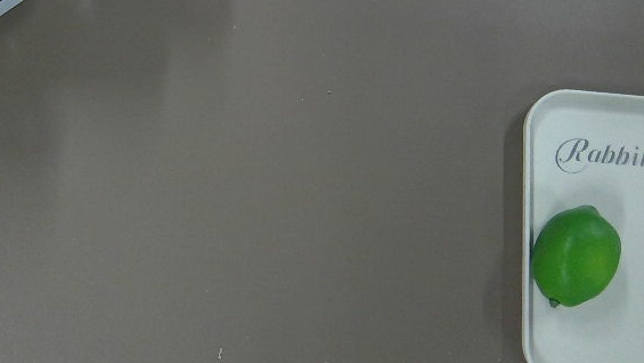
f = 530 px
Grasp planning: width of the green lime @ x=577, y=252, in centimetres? Approximately 6.5 centimetres.
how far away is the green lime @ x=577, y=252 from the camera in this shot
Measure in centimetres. Approximately 35.3 centimetres.
